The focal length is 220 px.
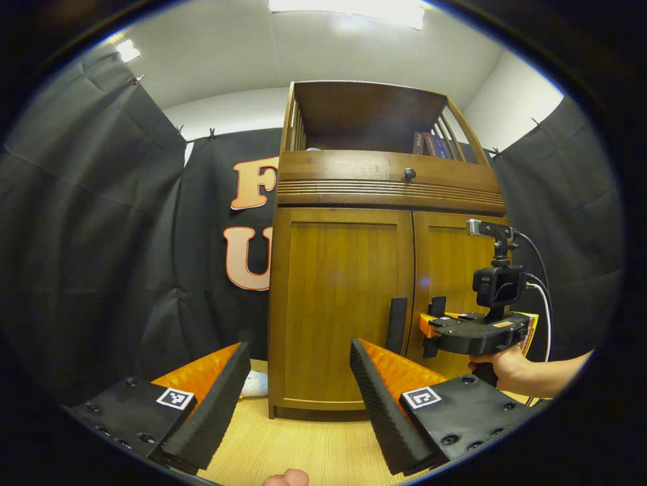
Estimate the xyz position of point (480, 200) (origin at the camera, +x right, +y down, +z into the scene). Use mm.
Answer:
(386, -117, 412)

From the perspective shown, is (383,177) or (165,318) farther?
(165,318)

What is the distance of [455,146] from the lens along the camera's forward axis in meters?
0.581

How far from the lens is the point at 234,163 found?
1035mm

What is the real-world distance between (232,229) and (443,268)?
89.2cm

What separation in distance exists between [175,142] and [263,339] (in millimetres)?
1315

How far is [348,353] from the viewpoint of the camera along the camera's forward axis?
0.377m

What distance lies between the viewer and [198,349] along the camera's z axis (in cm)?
81.3

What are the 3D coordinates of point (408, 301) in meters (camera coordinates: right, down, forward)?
(0.170, 0.128, 0.390)

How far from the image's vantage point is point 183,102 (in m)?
1.916

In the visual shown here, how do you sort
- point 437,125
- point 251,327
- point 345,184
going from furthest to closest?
point 251,327 > point 437,125 > point 345,184

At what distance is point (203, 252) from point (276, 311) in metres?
0.785

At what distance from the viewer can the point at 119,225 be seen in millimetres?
553

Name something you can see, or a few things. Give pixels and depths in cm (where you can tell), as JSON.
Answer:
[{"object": "shoe cabinet", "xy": [385, 270], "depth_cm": 40.3}, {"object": "wooden floor", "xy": [300, 449]}, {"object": "small knob", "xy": [410, 173], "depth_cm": 41.3}]

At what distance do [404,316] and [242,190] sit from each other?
95.3 centimetres

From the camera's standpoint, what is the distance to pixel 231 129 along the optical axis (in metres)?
1.114

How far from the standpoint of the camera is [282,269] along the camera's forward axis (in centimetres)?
40.1

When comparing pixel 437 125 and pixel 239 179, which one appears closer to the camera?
pixel 437 125
